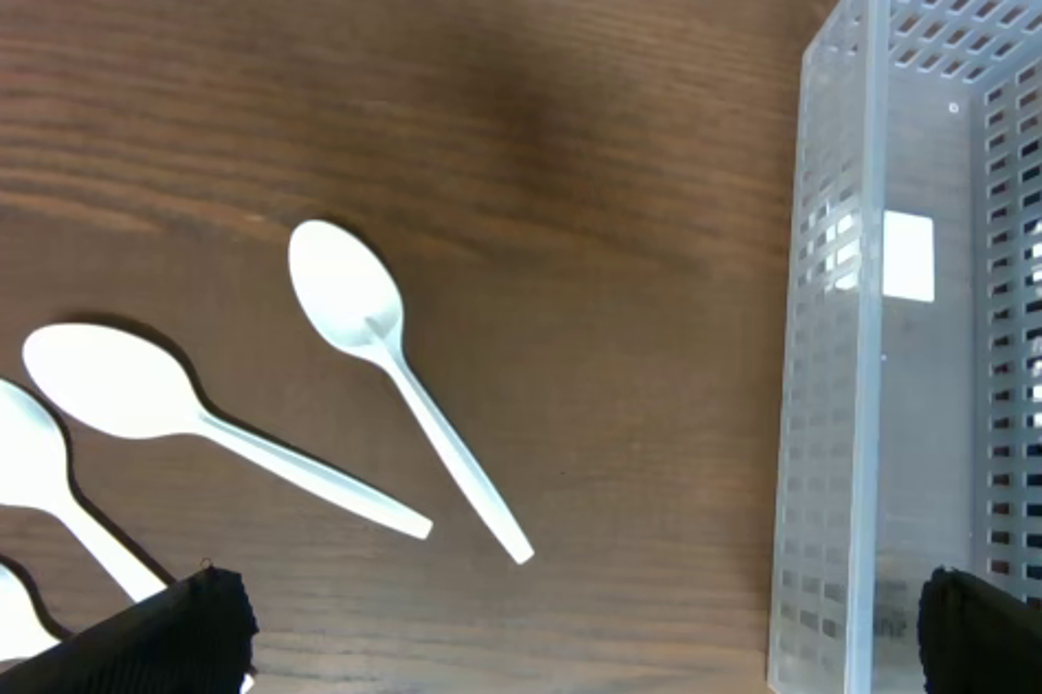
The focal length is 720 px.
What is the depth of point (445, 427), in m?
0.305
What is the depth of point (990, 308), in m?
0.360
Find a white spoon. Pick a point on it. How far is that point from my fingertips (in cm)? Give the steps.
Where the fingertips would meet: at (570, 609), depth ≈ 9.5 cm
White spoon: at (344, 286), depth ≈ 30.5 cm
Forward = object depth − fingertip depth = 30.5 − 9.5 = 21.0 cm
Right of the fingertips ≈ -9.9 cm
Down from the fingertips ≈ -6.4 cm
Distance = √(forward² + right² + down²) = √(21.0² + (-9.9)² + (-6.4)²) = 24.1 cm
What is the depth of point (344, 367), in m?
0.305
